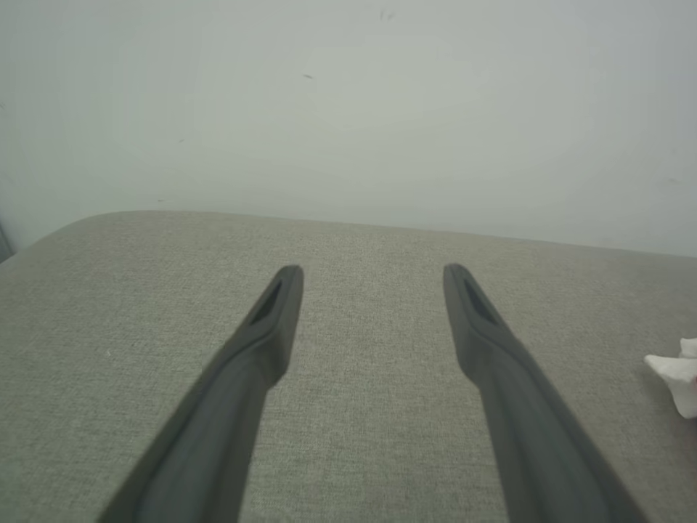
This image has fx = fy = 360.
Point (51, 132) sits 24.1 in from the camera.
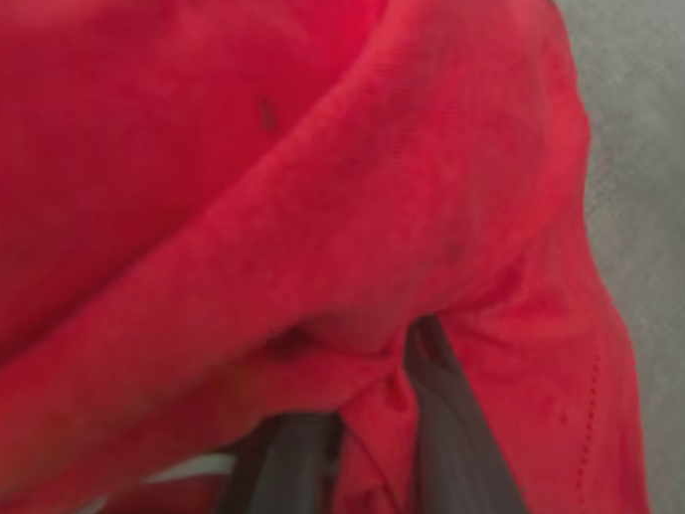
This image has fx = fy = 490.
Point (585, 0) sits 9.3 in from the camera.
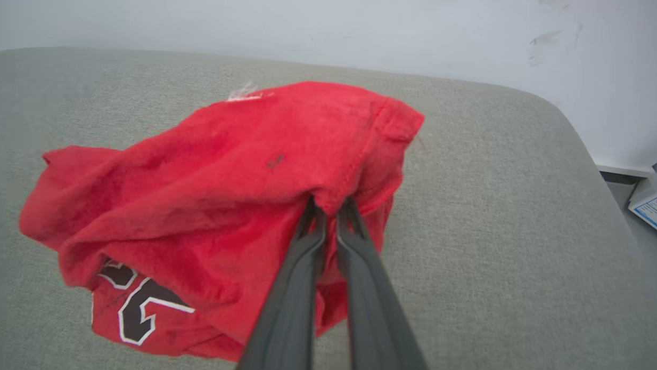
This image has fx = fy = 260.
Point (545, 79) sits 20.7 in from the camera.
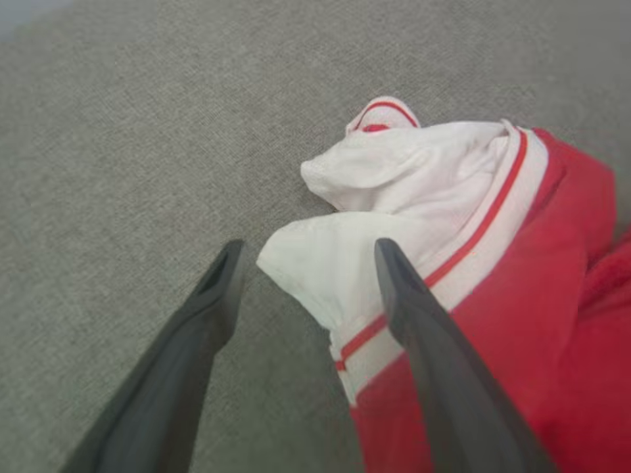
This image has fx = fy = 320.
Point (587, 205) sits 5.3 in from the camera.
